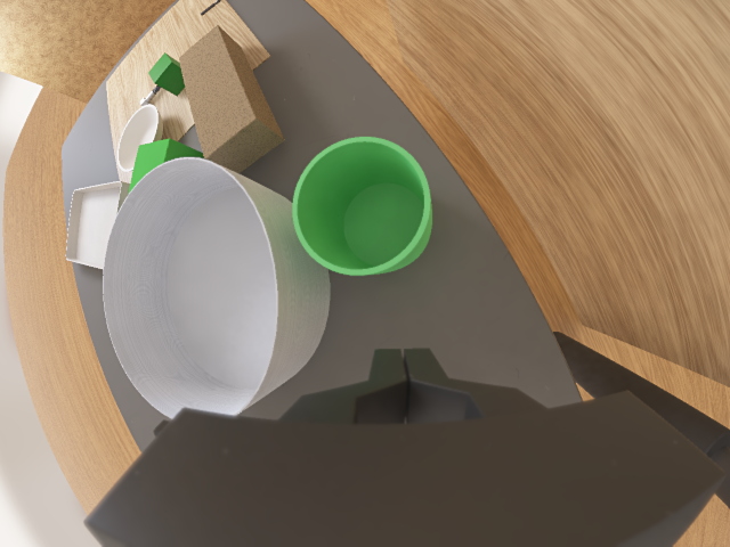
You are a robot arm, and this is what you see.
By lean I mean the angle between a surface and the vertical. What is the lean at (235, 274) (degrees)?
~90°

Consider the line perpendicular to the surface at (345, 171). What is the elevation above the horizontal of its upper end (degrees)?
~1°

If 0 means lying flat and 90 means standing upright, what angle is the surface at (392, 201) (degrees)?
~0°

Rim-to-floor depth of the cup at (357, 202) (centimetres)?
~8.6 centimeters

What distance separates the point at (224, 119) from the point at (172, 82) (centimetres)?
~18.6 centimeters

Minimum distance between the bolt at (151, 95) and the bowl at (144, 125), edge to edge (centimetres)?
~2.8 centimeters

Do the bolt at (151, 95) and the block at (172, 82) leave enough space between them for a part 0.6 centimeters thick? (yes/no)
Yes

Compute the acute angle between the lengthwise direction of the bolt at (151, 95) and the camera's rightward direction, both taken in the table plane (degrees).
~36°

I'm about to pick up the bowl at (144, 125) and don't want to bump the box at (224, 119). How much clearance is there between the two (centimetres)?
~7.0 centimeters

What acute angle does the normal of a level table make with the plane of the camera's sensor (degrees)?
~76°

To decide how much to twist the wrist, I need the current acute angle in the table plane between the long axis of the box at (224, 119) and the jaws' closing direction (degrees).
~63°

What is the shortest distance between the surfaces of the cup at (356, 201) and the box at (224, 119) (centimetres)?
~9.6 centimeters

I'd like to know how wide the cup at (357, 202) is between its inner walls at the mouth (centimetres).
~7.9 centimeters

